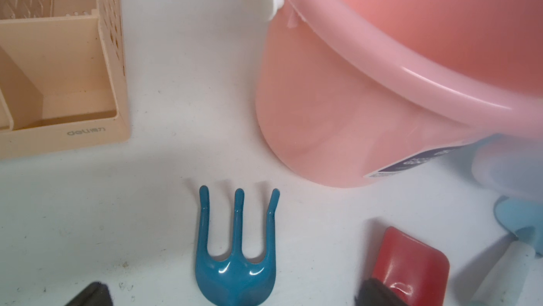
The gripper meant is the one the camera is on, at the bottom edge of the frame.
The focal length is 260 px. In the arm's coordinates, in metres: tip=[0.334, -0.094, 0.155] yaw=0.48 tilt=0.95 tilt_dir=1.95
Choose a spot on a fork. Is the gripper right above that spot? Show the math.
Fork: pixel (236, 269)
Going straight down, the gripper lands at: (214, 289)
Offset right in the image ≈ 0.018 m
Offset up in the image ≈ 0.015 m
Image right, in the arm's axes = (cos(yaw), sin(yaw)) = (cos(0.48), sin(0.48)) = (0.887, 0.462)
Image up, in the arm's axes = (-sin(yaw), cos(yaw)) = (-0.462, 0.887)
Move = offset right · image right + offset up · image up = 0.018 · (0.887, 0.462) + 0.015 · (-0.462, 0.887) = (0.009, 0.022) m
Target = tip + move = (0.334, -0.094) + (0.009, 0.022) = (0.343, -0.072) m
Distance to move = √(0.009² + 0.022²) = 0.024 m
Lined up (within 0.02 m)? 0.024 ≥ 0.02, so no
